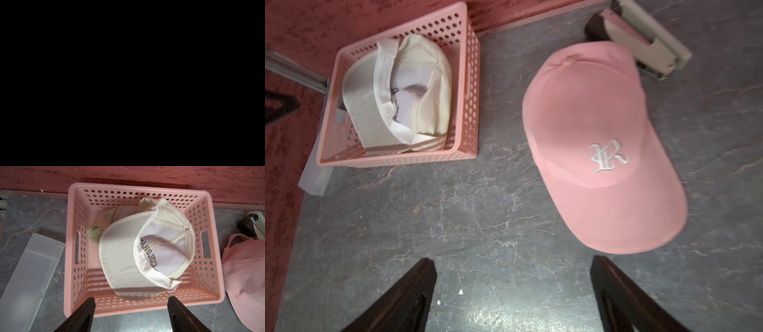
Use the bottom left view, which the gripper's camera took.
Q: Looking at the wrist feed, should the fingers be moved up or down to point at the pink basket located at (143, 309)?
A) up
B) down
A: B
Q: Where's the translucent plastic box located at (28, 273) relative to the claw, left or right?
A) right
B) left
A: B
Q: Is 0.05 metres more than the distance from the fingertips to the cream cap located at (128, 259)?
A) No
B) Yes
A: A
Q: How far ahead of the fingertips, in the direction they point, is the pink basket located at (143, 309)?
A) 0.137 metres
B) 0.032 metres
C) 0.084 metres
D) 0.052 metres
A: D
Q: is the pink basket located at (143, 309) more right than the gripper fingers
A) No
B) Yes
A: B
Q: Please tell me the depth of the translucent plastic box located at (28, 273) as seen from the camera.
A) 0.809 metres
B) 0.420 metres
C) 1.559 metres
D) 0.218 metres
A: D
